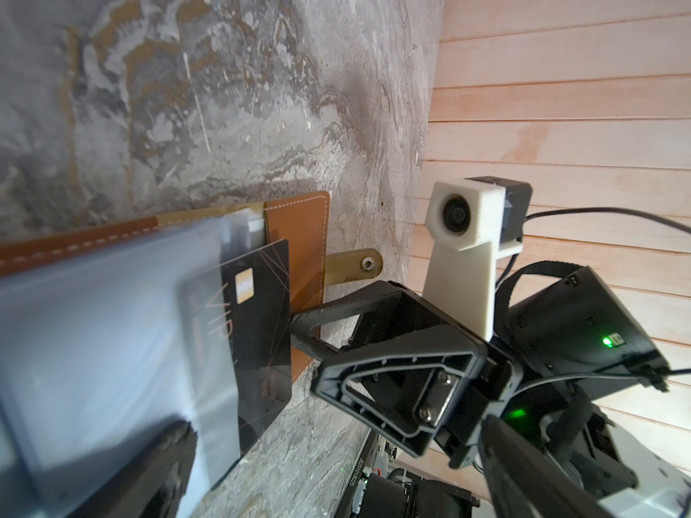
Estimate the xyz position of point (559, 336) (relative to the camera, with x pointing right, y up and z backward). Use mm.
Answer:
(137, -46, -190)

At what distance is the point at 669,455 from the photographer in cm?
53.6

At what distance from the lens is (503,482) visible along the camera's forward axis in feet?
0.264

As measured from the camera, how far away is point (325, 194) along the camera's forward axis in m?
0.164

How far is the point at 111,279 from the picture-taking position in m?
0.066

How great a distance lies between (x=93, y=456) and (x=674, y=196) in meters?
0.723

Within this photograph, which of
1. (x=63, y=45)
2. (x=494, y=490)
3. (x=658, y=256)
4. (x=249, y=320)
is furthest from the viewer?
(x=658, y=256)

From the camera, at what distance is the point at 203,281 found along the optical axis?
0.089 m

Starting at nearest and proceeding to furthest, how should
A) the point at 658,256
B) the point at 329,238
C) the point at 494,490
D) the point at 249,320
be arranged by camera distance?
the point at 494,490 < the point at 249,320 < the point at 329,238 < the point at 658,256

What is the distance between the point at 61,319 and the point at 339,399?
104 millimetres

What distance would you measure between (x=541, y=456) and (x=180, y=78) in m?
0.138

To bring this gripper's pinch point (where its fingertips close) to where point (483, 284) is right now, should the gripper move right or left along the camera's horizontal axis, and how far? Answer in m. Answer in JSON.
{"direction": "right", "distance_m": 0.078}

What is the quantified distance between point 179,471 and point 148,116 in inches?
3.76

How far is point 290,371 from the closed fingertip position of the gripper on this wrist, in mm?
59

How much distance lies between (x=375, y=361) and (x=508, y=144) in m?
0.551

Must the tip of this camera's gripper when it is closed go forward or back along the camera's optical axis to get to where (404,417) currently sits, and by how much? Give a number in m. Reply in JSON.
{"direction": "forward", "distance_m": 0.059}

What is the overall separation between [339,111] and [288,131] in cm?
6.1

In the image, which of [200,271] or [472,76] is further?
[472,76]

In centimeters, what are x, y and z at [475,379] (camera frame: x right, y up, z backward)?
(7.0, -6.1, -15.8)

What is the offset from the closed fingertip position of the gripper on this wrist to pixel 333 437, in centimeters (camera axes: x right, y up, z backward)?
(-0.8, -10.7, -18.3)

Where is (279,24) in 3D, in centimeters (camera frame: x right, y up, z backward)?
(-2.8, 9.2, -12.3)

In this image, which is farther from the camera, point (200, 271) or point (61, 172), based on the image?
point (200, 271)

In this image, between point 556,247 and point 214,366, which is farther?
point 556,247

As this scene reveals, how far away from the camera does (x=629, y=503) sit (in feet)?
0.691

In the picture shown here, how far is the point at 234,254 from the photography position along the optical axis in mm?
101

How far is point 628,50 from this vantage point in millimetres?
470

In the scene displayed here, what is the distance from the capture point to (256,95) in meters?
0.116
